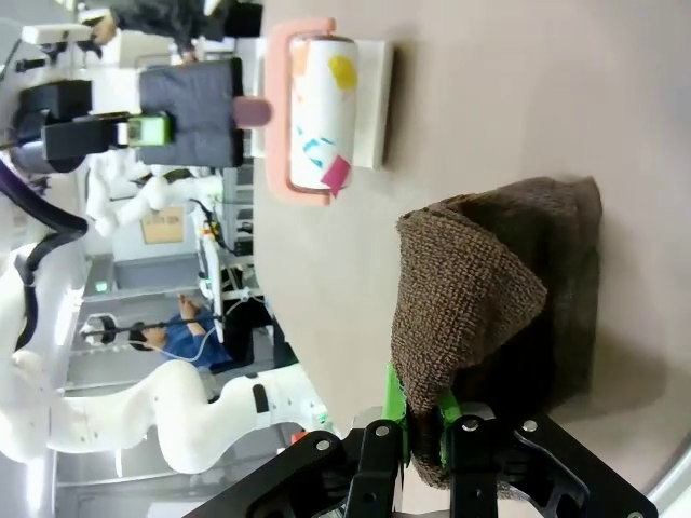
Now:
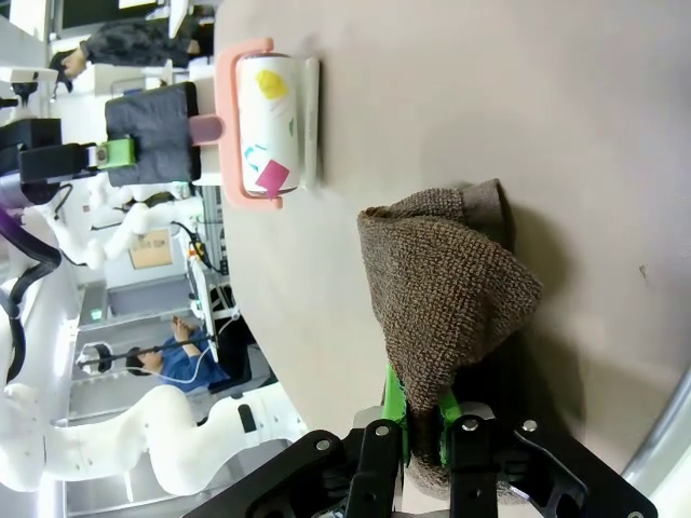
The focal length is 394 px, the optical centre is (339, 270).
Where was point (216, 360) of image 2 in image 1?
[221, 341]
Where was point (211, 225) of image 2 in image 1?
[229, 205]
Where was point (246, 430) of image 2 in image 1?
[258, 410]
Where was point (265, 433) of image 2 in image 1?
[276, 415]
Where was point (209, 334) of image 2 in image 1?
[217, 314]
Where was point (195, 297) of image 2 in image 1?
[206, 276]
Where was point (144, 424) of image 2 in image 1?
[153, 398]
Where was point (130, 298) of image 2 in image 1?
[137, 272]
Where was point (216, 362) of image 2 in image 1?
[221, 342]
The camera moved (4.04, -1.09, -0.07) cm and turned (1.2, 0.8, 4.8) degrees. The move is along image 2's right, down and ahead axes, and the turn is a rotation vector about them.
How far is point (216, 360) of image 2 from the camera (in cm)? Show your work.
Same point in image 1: (221, 341)
Lens distortion: small
Without the rotation = (221, 341) rotated by (-1.2, -0.8, -4.8) degrees = (221, 360)
Disparity in x = 221 − 216 = 5 px, too small to triangulate
Depth ≈ 225.3 cm
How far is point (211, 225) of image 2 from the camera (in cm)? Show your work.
Same point in image 1: (229, 205)
Lens distortion: small
Without the rotation = (229, 205) rotated by (-1.2, -0.8, -4.8) degrees = (219, 223)
Disparity in x = 219 − 211 = 8 px, too small to triangulate
Depth ≈ 193.3 cm
